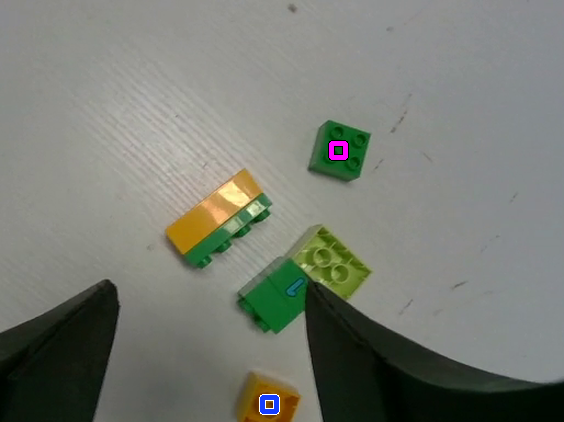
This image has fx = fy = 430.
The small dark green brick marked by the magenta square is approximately 0.035 metres in width.
